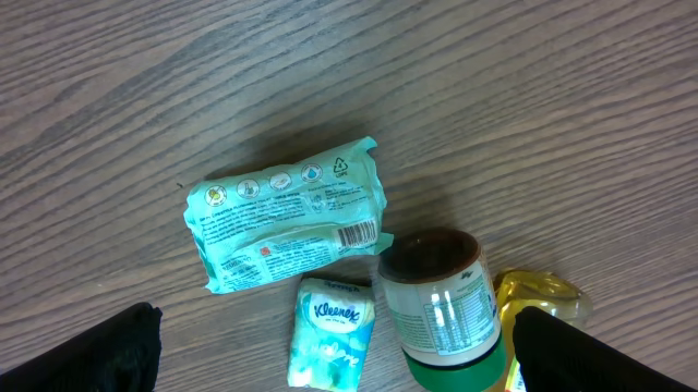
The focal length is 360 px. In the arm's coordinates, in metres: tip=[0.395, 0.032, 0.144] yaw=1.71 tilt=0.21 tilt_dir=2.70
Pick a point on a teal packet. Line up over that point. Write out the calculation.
Teal packet: at (285, 218)
Spot straight below the gripper: (323, 199)
Offset right in the image ≈ -0.024 m
Offset up in the image ≈ -0.011 m
Image right, in the arm's axes = (cos(yaw), sin(yaw)) = (cos(1.71), sin(1.71)) = (-0.139, 0.990)
Image up, in the arm's axes = (-sin(yaw), cos(yaw)) = (-0.990, -0.139)
Move = offset right × image right + offset up × image up = -0.024 × (-0.139, 0.990) + (-0.011) × (-0.990, -0.139) = (0.014, -0.022) m
Goal = tip + move = (0.395, 0.032) + (0.014, -0.022) = (0.409, 0.010) m
Length of the move = √(0.014² + (-0.022)²) = 0.026 m
Already lined up (within 0.02 m)? 0.026 ≥ 0.02, so no
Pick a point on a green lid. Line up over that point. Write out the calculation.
Green lid: at (447, 376)
Spot straight below the gripper: (323, 199)
Offset right in the image ≈ 0.070 m
Offset up in the image ≈ -0.099 m
Image right, in the arm's axes = (cos(yaw), sin(yaw)) = (cos(1.71), sin(1.71)) = (-0.139, 0.990)
Image up, in the arm's axes = (-sin(yaw), cos(yaw)) = (-0.990, -0.139)
Move = offset right × image right + offset up × image up = 0.070 × (-0.139, 0.990) + (-0.099) × (-0.990, -0.139) = (0.088, 0.083) m
Goal = tip + move = (0.395, 0.032) + (0.088, 0.083) = (0.483, 0.115) m
Length of the move = √(0.088² + 0.083²) = 0.121 m
Already lined up (within 0.02 m)? 0.121 ≥ 0.02, so no
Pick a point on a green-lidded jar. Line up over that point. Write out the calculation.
Green-lidded jar: at (432, 270)
Spot straight below the gripper: (323, 199)
Offset right in the image ≈ 0.060 m
Offset up in the image ≈ -0.035 m
Image right, in the arm's axes = (cos(yaw), sin(yaw)) = (cos(1.71), sin(1.71)) = (-0.139, 0.990)
Image up, in the arm's axes = (-sin(yaw), cos(yaw)) = (-0.990, -0.139)
Move = offset right × image right + offset up × image up = 0.060 × (-0.139, 0.990) + (-0.035) × (-0.990, -0.139) = (0.026, 0.064) m
Goal = tip + move = (0.395, 0.032) + (0.026, 0.064) = (0.421, 0.096) m
Length of the move = √(0.026² + 0.064²) = 0.069 m
Already lined up (within 0.02 m)? 0.069 ≥ 0.02, so no
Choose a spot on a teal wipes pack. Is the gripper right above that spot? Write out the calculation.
Teal wipes pack: at (335, 316)
Spot straight below the gripper: (323, 199)
Offset right in the image ≈ 0.006 m
Offset up in the image ≈ -0.078 m
Image right, in the arm's axes = (cos(yaw), sin(yaw)) = (cos(1.71), sin(1.71)) = (-0.139, 0.990)
Image up, in the arm's axes = (-sin(yaw), cos(yaw)) = (-0.990, -0.139)
Move = offset right × image right + offset up × image up = 0.006 × (-0.139, 0.990) + (-0.078) × (-0.990, -0.139) = (0.076, 0.017) m
Goal = tip + move = (0.395, 0.032) + (0.076, 0.017) = (0.471, 0.049) m
Length of the move = √(0.076² + 0.017²) = 0.078 m
Lined up (within 0.02 m)? 0.078 ≥ 0.02, so no
